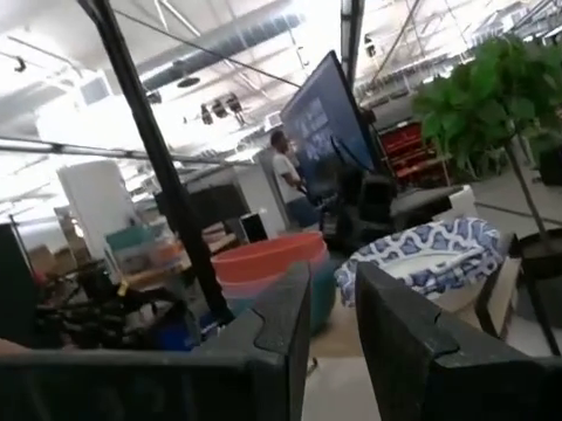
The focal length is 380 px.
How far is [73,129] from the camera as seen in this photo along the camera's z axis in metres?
3.80

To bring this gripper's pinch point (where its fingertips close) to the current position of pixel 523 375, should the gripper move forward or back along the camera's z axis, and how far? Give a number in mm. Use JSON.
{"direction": "back", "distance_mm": 68}

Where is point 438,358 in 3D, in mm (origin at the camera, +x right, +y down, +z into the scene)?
(25, 24, 59)

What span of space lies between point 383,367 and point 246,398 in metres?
0.06

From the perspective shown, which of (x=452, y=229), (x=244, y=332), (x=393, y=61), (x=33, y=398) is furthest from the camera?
(x=393, y=61)

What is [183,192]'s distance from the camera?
2.644 feet

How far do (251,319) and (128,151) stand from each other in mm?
4160

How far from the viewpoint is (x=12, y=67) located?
3.22m

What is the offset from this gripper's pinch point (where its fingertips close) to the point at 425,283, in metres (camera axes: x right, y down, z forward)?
(0.129, 0.054, 0.261)

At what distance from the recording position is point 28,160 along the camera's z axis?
393.5 centimetres

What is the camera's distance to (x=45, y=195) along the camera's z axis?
4006 millimetres

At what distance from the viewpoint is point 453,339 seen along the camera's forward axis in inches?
2.39

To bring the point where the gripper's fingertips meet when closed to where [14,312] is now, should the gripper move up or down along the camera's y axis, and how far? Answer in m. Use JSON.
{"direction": "down", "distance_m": 0.582}

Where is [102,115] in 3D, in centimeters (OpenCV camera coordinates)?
(-175.0, -93.7, 378.1)

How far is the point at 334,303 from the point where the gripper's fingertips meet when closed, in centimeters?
43.3

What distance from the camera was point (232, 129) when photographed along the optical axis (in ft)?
13.13

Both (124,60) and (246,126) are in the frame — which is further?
(246,126)

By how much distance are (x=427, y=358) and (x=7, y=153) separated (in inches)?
187.33

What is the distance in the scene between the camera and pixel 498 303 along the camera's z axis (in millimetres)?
382

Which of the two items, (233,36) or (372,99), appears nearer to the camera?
(233,36)

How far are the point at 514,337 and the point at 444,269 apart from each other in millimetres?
345

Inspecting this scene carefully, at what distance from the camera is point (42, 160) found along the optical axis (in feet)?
12.93

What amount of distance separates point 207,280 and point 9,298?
2110mm

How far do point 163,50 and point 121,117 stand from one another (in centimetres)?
97.4

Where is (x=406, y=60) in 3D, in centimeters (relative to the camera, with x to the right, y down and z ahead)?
(126.4, -150.9, 373.6)

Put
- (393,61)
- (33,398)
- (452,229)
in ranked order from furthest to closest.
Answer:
(393,61) > (452,229) > (33,398)

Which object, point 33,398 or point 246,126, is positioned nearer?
point 33,398
